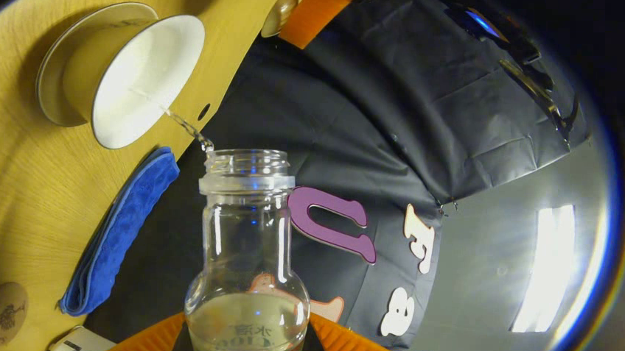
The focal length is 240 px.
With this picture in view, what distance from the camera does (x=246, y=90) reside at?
64.4 cm

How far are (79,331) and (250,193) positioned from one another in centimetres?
44.4

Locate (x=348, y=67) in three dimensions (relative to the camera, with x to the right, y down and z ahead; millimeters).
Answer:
(129, -372, 643)

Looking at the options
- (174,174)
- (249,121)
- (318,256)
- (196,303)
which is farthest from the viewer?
(249,121)

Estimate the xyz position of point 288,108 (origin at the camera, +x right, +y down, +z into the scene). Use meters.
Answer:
(-0.061, -0.227, 0.675)

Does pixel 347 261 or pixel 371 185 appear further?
pixel 371 185

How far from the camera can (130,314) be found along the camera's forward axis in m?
0.272

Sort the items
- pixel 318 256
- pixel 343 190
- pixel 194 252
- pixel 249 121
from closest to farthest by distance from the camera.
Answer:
pixel 194 252 → pixel 318 256 → pixel 249 121 → pixel 343 190

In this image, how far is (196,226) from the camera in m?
0.455

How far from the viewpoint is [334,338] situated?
0.296 ft

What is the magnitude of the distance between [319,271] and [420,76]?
0.727 m

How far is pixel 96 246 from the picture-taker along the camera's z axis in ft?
0.568

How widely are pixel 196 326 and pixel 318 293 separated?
524 millimetres

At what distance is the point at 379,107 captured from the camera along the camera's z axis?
2.228ft

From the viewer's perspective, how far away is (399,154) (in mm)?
835

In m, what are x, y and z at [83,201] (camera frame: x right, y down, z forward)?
(-0.203, 0.018, 0.136)

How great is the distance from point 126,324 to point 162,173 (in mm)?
360

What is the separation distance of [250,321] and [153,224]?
1.493 feet

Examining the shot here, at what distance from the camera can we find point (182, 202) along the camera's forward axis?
463mm

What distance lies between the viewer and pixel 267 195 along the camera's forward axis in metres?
0.087

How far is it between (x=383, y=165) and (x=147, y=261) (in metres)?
0.753

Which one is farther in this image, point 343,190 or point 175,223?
point 343,190

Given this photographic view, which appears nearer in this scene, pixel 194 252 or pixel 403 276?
pixel 194 252
